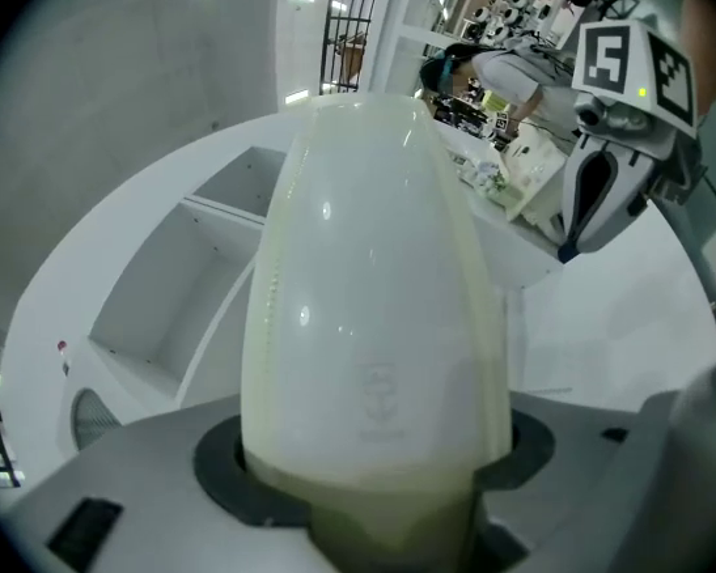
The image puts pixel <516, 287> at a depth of 61.2 cm.
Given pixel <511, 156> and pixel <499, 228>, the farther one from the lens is pixel <511, 156>.
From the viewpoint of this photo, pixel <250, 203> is 63.6 cm away.
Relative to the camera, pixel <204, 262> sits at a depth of 54.3 cm.
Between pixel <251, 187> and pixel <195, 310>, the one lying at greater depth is pixel <251, 187>.
